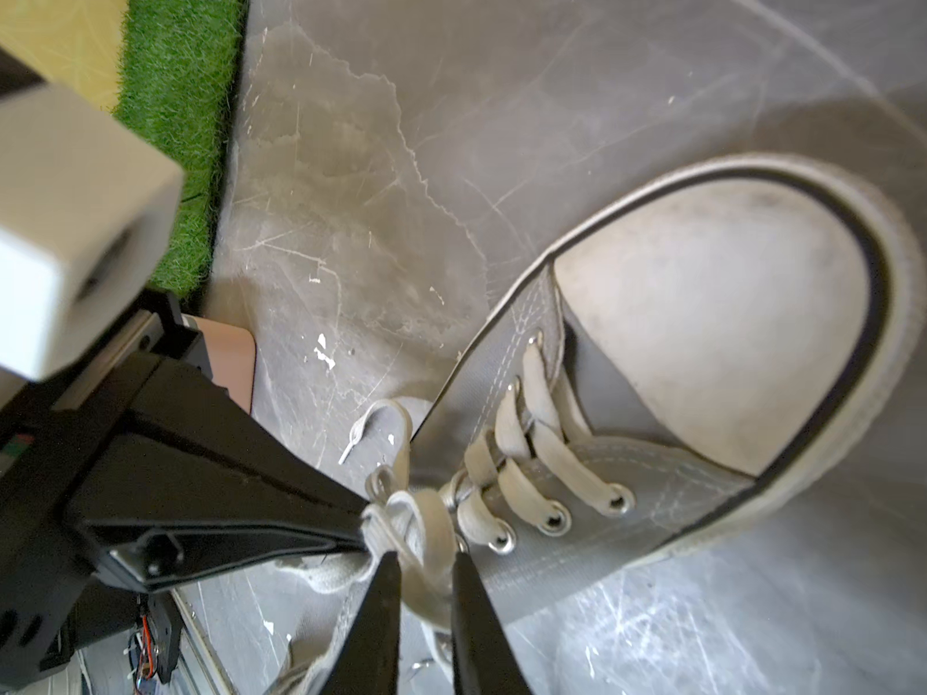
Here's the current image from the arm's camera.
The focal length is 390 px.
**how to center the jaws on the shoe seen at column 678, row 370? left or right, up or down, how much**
6.0 centimetres to the right and 4.3 centimetres up

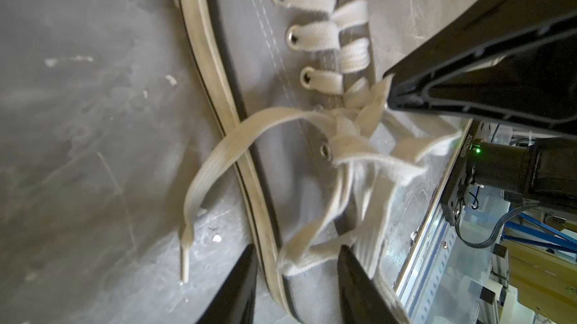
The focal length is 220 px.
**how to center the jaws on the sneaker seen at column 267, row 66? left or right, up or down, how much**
1.1 centimetres to the left and 7.0 centimetres up

